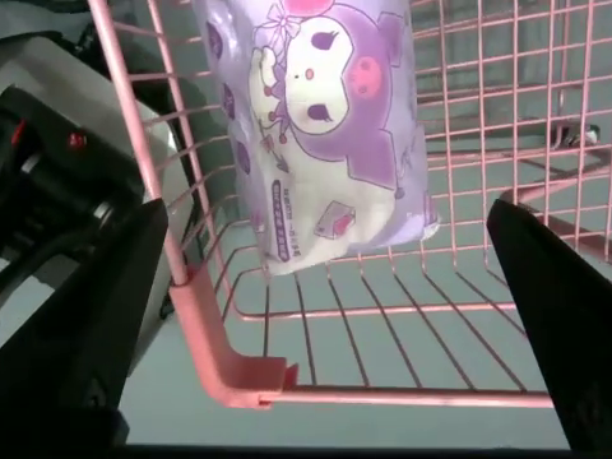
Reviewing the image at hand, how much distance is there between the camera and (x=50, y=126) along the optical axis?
0.72 meters

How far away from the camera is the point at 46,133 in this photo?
723 millimetres

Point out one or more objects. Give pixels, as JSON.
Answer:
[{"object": "pink cart", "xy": [205, 307]}]

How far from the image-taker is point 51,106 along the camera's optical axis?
0.70m

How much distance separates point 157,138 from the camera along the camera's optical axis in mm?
722

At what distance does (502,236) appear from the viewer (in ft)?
0.42

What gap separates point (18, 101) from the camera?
0.69 m

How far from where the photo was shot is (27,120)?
2.337 ft

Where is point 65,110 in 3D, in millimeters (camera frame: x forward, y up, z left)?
(698, 204, 412)

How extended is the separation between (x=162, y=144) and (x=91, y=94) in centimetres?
13.6

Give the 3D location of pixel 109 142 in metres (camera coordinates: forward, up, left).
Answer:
(0.716, 0.153, 0.345)

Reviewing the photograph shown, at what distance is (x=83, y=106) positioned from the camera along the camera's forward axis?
68.8 centimetres
